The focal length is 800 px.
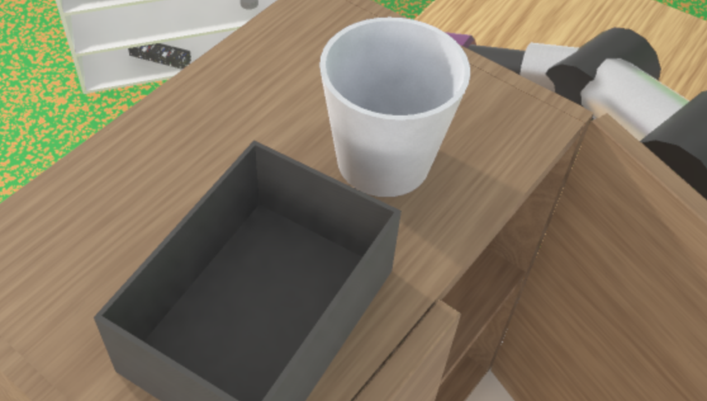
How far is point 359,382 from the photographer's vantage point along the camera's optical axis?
0.401 meters

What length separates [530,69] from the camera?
773 mm

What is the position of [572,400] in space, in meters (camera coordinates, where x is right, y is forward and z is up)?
(0.183, 0.689, -0.168)

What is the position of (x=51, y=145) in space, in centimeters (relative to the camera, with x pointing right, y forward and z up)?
(-81.4, 210.0, 14.8)

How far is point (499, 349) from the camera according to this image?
30.16 inches

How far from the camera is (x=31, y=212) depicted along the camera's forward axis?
0.454 metres

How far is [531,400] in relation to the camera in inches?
29.63

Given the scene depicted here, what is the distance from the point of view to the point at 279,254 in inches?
17.39

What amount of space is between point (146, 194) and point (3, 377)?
5.02 inches

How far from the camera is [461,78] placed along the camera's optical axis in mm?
433

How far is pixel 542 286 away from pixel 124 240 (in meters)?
0.353

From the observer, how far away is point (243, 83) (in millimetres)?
528

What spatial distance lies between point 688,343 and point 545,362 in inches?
7.24

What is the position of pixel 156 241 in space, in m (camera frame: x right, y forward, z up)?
(-0.112, 0.446, -0.023)

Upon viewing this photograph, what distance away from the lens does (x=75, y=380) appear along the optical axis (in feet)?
1.288
